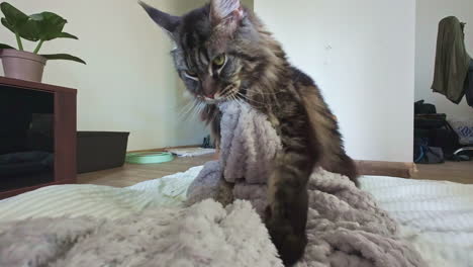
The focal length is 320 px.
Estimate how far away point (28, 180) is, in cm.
146.0
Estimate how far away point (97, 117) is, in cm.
242.7
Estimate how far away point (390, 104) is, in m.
2.149
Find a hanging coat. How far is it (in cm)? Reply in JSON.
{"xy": [451, 61], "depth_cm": 262.2}
